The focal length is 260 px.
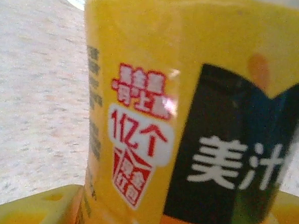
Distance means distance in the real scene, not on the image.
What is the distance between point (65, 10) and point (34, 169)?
0.159 m

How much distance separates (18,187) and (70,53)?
146 mm

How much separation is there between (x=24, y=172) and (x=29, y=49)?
0.123 meters

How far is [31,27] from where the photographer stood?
256 millimetres

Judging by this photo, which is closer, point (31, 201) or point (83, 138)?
point (31, 201)

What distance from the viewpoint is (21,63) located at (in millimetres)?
260

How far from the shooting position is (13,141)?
0.265 metres

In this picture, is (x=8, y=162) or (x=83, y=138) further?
(x=8, y=162)

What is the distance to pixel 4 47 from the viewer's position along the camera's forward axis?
266 mm

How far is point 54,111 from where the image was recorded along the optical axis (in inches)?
9.84

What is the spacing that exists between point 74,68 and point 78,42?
2.5 centimetres

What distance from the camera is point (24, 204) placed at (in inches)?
2.89

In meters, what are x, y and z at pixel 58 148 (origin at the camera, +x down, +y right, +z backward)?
(0.034, -0.087, -0.250)

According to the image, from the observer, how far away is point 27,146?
0.853 ft

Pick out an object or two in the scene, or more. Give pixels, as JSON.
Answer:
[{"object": "plastic bottle", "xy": [199, 115]}]

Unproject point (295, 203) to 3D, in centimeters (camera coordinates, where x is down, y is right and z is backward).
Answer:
(2.5, 4.1, -7.3)

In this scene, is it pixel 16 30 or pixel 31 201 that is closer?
pixel 31 201

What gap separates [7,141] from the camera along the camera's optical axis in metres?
0.267
